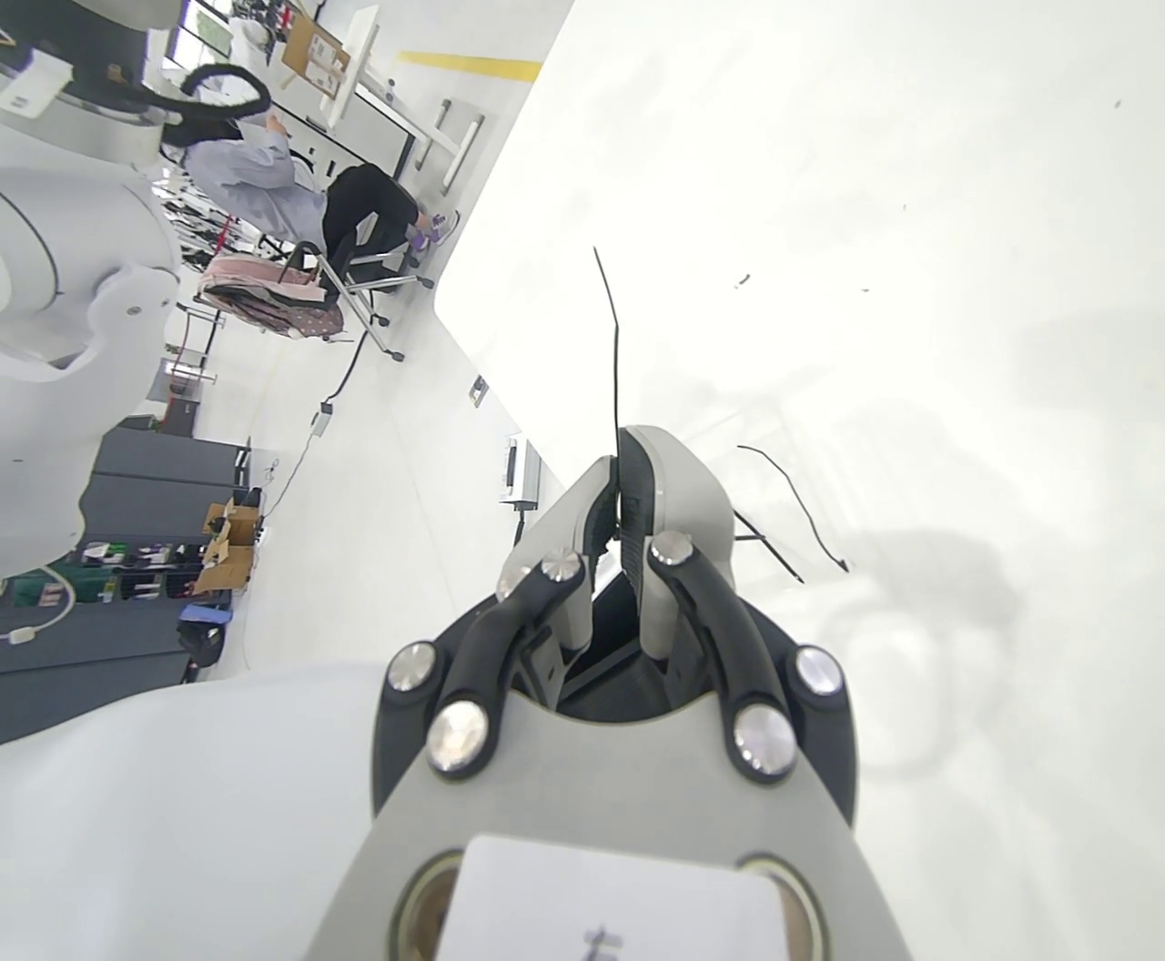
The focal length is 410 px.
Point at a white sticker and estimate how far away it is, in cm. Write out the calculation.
Position in the image: (523, 899)
Opposite edges: (453, 898), (778, 898)
Size in pixels = 778 − 453 = 325 px
Physical size ≈ 3.6 cm
Depth = focal length × physical size ÷ size in pixels = 410 × 3.6 ÷ 325 = 4.5 cm
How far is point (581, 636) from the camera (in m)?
0.089
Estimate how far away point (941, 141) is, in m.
0.216
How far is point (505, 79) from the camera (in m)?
2.215
